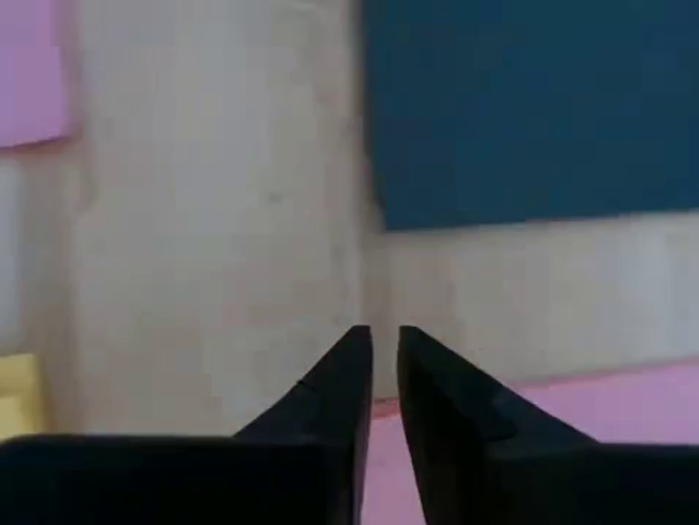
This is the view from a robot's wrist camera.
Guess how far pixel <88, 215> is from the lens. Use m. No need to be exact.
roughly 0.15 m
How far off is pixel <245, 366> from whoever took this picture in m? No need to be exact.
roughly 0.16 m
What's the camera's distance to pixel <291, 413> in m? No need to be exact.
roughly 0.06 m
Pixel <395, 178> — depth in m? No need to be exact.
roughly 0.17 m
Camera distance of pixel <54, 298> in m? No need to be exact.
roughly 0.14 m
